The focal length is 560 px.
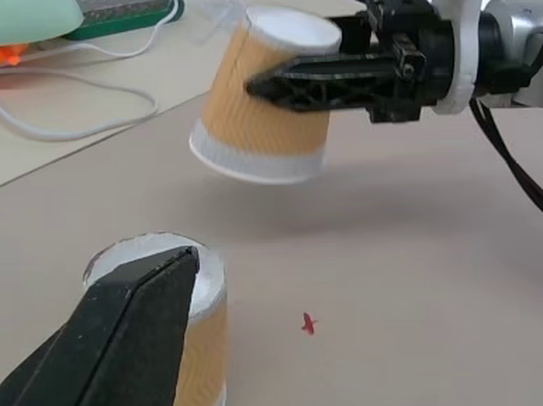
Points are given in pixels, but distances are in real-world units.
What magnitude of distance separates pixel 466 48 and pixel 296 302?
171 mm

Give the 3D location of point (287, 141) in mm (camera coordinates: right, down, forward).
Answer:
(10, -35, 318)

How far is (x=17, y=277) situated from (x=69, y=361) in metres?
0.273

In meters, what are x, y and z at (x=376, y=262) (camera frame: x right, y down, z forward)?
(0.070, 0.039, 0.366)

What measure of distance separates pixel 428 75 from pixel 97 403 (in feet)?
0.873

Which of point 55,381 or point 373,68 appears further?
point 373,68

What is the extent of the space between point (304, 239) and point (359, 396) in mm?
125

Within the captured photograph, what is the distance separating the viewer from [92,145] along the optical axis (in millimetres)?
429

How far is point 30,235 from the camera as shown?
1.122 feet

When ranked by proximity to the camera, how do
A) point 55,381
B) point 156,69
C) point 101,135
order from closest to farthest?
point 55,381
point 101,135
point 156,69

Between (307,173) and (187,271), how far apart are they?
0.246 metres

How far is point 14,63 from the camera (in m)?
0.456

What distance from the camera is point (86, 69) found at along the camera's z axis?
0.521m

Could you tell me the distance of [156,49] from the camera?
1.916 ft

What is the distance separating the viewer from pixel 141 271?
0.085 m

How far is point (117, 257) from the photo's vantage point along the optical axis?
0.218 m

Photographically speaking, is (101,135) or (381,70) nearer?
(381,70)

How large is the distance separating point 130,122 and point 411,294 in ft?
0.853

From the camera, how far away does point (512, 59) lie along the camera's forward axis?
300mm

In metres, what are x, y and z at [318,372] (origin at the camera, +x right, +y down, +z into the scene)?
(0.025, 0.090, 0.288)

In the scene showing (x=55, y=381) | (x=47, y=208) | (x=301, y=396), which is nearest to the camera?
(x=55, y=381)

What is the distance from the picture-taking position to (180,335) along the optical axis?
0.093 m

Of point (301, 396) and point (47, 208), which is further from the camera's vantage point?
point (47, 208)
